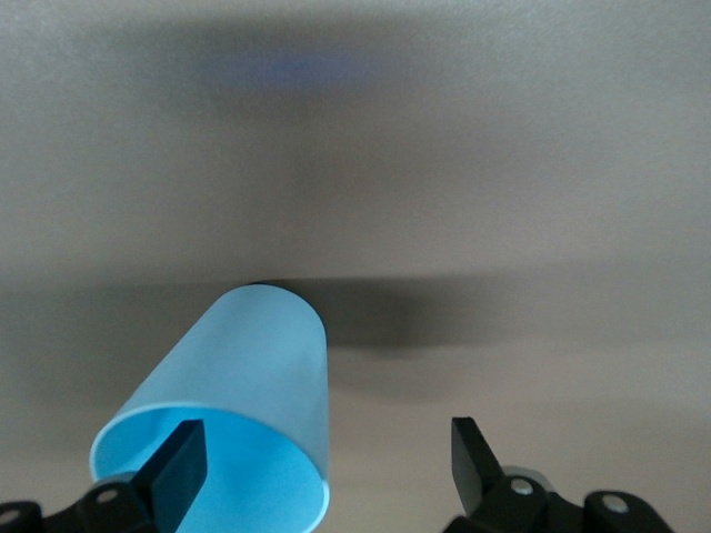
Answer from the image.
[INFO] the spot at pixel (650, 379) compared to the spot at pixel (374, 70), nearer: The spot at pixel (374, 70)
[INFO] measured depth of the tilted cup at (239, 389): 12.8 centimeters
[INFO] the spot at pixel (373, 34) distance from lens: 14.1 centimeters
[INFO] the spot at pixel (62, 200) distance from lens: 17.5 centimeters
